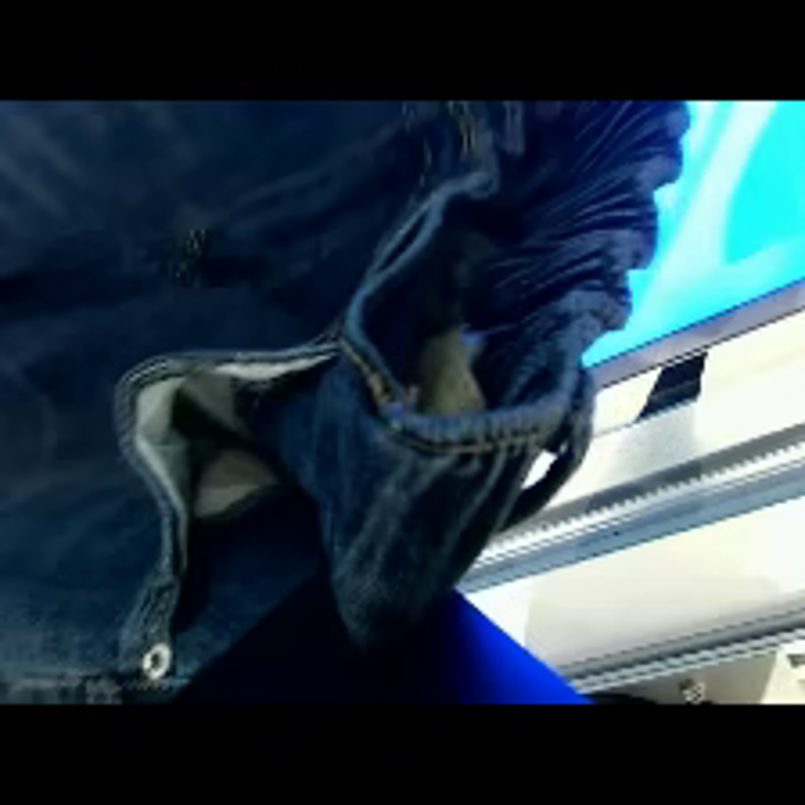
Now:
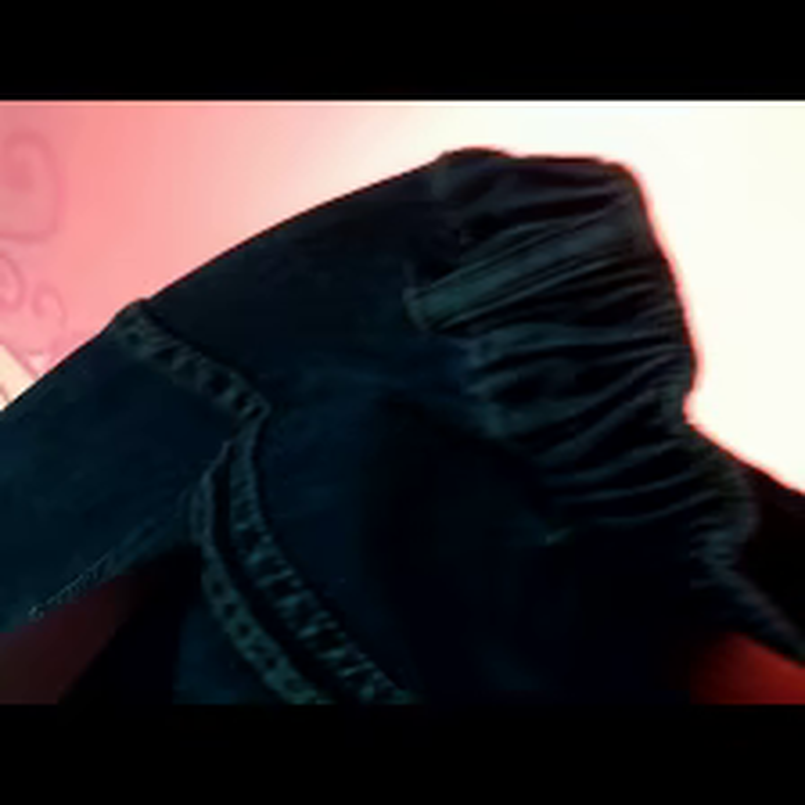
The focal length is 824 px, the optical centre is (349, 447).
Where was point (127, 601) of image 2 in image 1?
on the gripper
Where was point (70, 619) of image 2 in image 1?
on the gripper
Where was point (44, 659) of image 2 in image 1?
on the gripper
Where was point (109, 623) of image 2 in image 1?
on the gripper
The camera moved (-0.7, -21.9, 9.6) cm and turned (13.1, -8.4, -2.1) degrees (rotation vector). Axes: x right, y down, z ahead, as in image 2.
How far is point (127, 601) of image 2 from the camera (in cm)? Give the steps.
Same point in image 1: it moves with the camera, so can't triangulate
Depth ≈ 12.5 cm
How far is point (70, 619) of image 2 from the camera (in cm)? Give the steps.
Same point in image 1: it moves with the camera, so can't triangulate
Depth ≈ 11.6 cm
